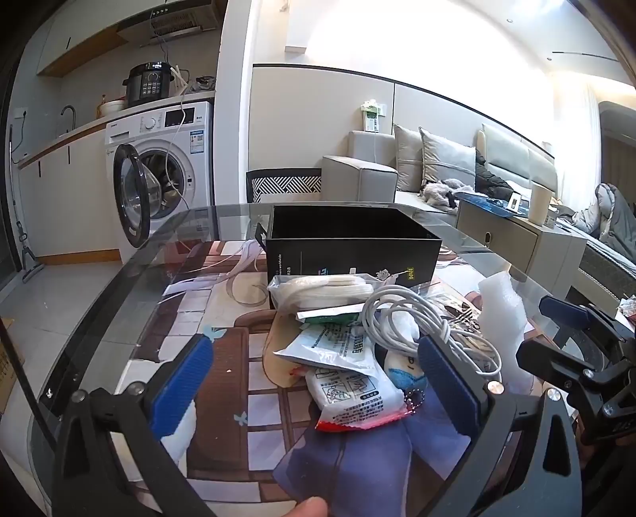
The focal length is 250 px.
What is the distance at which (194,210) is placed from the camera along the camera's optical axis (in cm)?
57.0

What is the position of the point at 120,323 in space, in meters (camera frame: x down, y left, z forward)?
(0.063, 0.207, 0.191)

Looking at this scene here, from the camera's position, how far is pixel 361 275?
186 mm

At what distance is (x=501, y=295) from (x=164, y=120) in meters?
1.293

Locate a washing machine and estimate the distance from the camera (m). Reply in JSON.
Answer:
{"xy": [159, 167], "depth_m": 0.938}

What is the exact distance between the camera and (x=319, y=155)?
1599mm

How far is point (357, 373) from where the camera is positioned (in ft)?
0.475

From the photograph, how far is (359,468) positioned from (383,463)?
0.050 ft

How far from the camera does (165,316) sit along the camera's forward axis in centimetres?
21.1

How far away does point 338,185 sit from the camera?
1264 millimetres

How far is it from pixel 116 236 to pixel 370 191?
1386 millimetres

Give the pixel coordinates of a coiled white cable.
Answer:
(421,322)

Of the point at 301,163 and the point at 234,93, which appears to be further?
the point at 301,163

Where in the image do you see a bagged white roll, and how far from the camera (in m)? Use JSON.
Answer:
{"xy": [326, 292], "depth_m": 0.179}

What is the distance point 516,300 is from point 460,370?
0.407 feet

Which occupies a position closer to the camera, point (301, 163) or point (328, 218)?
point (328, 218)

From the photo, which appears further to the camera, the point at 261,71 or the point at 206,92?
the point at 261,71

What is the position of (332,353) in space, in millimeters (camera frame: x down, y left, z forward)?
(57, -10, 149)

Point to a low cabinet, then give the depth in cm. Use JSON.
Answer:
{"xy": [512, 235], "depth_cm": 62.2}

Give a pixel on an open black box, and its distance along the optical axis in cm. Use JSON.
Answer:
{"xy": [349, 243], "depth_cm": 20.9}

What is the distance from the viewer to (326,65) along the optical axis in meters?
1.316

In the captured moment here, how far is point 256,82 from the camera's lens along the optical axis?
1.280 m

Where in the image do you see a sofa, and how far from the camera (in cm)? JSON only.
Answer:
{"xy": [359, 179], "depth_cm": 96.8}
